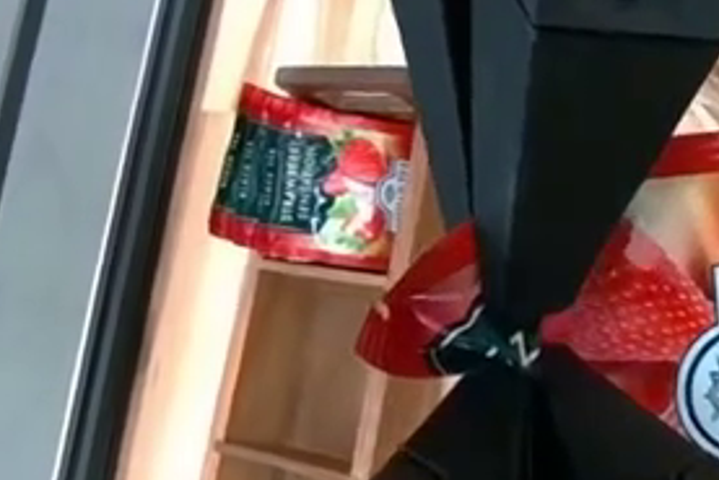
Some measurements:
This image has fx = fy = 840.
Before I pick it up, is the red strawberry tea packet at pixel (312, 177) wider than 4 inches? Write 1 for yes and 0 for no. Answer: 0
